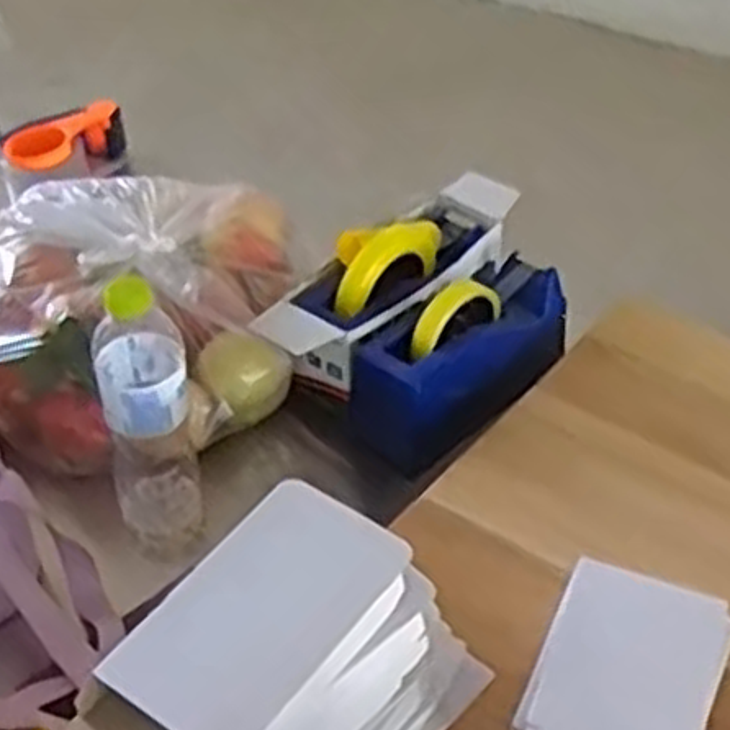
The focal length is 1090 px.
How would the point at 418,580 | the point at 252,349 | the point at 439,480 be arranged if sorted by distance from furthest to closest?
1. the point at 252,349
2. the point at 439,480
3. the point at 418,580

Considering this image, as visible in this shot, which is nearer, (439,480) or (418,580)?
(418,580)

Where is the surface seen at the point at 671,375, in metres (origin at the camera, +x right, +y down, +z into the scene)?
(0.232, 0.008, 0.875)

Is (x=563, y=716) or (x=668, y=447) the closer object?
(x=563, y=716)

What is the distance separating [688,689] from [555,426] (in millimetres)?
268

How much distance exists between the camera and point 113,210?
0.956 m

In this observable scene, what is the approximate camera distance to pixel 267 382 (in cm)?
90.5

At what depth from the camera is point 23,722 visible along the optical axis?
0.710 metres

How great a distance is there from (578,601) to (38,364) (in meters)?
0.465

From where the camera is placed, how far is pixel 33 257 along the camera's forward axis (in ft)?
2.961

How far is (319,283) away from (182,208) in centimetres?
14.8

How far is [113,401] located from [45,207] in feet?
0.917

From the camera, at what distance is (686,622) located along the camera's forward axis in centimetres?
65.0

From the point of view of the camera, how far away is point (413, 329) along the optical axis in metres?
0.879

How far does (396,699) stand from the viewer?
60.2cm

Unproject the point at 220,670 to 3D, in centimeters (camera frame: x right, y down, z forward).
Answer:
(-6.9, 14.3, 50.8)

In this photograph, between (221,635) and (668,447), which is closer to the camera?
(221,635)

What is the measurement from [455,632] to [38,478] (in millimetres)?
397

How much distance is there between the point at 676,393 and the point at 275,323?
0.317 meters

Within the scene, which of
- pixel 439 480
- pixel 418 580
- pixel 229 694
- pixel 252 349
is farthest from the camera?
pixel 252 349

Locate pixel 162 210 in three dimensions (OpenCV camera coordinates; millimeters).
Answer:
(-188, -142, 983)

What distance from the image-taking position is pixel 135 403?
0.743m

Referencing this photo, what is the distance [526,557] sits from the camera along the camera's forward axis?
0.787 m
